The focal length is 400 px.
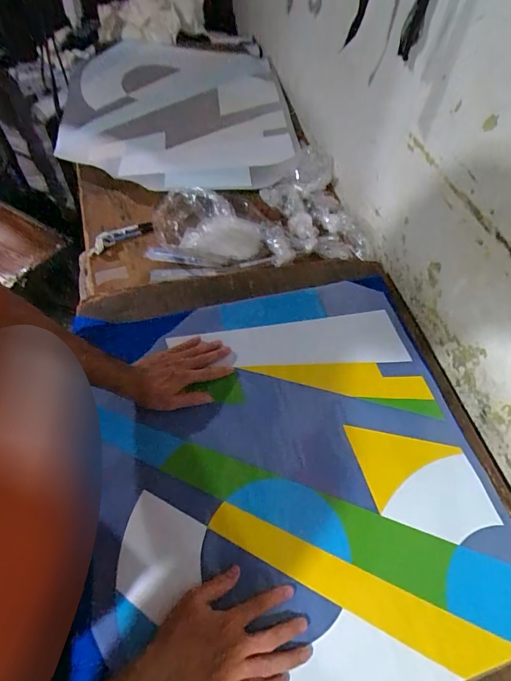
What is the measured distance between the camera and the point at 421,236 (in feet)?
2.398

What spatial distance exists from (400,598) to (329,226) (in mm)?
696

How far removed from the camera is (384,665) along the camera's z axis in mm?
472

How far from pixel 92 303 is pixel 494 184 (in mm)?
675

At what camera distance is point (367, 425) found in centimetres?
64.0

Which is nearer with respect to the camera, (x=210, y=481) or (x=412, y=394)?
(x=210, y=481)

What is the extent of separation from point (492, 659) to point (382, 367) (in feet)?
1.336

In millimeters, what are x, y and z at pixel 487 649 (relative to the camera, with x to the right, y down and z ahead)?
(282, 376, 483)

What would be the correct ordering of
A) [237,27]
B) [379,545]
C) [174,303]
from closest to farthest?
[379,545]
[174,303]
[237,27]

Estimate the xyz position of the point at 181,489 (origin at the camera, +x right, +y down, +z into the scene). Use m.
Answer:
(-0.106, 0.212, 0.565)

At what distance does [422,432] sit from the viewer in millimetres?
640

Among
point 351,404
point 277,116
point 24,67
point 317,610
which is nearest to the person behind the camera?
point 317,610

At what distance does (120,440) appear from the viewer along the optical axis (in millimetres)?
579

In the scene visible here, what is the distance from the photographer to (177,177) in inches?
35.26

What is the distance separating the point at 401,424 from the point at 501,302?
236 mm

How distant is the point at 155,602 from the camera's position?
1.611 ft

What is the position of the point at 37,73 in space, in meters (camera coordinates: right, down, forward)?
(-0.614, -0.755, 1.121)

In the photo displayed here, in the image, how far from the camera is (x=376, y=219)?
86.3cm

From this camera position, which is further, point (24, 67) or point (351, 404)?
point (24, 67)

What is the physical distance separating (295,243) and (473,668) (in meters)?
0.743

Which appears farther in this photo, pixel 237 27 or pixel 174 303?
pixel 237 27

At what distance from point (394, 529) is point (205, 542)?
0.264 meters

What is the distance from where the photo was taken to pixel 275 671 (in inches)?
17.61
